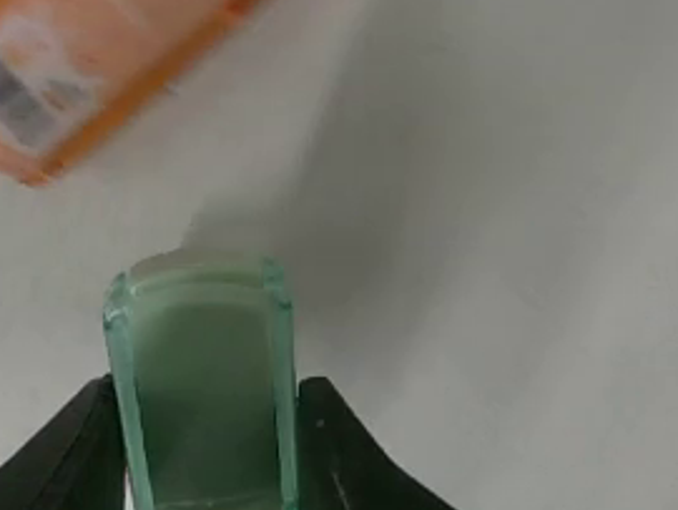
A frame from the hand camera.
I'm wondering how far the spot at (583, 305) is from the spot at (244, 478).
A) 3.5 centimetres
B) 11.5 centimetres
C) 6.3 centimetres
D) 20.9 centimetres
C
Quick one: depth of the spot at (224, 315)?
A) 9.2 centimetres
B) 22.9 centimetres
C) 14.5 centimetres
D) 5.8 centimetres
C
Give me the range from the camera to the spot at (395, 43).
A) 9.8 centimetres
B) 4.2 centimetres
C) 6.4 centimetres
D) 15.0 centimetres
D
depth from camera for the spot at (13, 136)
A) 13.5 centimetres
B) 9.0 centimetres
A
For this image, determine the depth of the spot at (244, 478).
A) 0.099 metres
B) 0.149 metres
B
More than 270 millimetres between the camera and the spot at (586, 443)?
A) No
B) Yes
A
